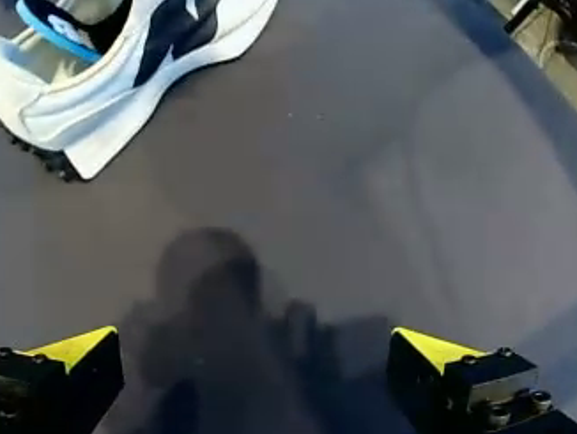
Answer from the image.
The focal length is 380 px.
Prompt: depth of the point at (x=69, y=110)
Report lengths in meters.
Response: Around 0.192 m.

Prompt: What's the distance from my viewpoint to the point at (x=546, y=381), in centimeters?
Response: It's roughly 27.5 cm from the lens.

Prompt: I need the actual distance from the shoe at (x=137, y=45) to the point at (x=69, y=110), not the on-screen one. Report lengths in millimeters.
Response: Best guess: 58 mm.

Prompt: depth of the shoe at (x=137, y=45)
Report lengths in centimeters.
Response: Around 19.5 cm.

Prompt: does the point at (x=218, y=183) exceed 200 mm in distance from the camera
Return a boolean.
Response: true

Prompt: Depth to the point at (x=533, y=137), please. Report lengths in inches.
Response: The camera is 12.9 in from the point at (x=533, y=137).

